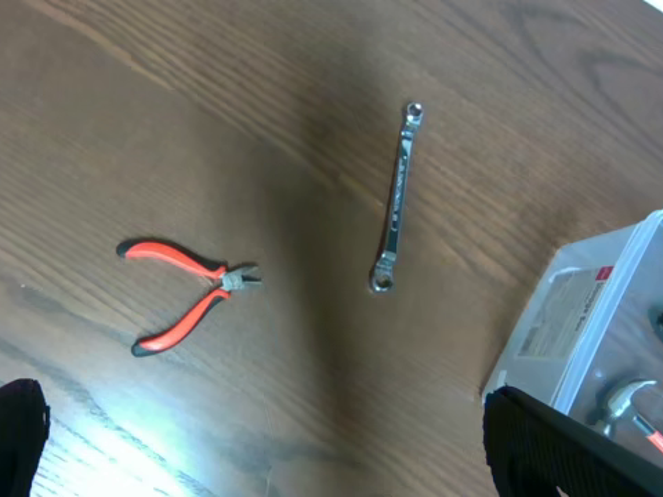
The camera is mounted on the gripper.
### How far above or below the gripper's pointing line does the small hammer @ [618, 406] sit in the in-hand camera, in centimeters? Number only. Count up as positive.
-20.6

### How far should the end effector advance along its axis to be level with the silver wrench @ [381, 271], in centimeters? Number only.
25.0

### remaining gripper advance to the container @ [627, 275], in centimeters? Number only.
18.0

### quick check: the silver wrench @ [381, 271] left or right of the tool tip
right

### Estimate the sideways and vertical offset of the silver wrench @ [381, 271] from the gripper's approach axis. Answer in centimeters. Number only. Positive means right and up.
[9.4, -10.5]

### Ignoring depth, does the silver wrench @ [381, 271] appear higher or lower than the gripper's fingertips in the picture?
Higher.

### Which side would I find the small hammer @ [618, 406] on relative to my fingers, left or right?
right

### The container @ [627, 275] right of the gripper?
Yes.

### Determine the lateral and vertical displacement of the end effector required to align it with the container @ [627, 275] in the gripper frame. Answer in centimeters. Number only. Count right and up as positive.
[23.3, -6.9]

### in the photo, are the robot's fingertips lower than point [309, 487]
No.

